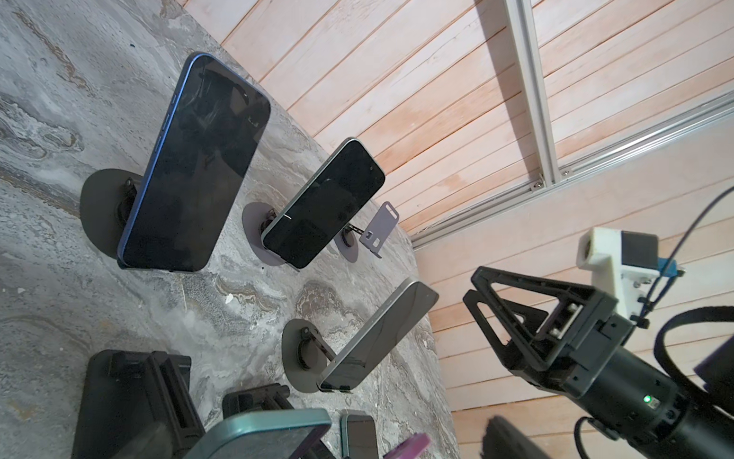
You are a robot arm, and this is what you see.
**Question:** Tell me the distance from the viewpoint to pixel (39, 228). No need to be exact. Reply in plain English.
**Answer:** 0.19 meters from the camera.

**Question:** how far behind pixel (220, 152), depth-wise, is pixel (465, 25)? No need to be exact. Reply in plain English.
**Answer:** Around 0.33 meters, I think.

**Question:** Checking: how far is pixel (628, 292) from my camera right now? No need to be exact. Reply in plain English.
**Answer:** It's roughly 0.28 meters from the lens.

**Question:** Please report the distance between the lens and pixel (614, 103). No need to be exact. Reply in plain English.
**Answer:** Looks like 0.72 meters.

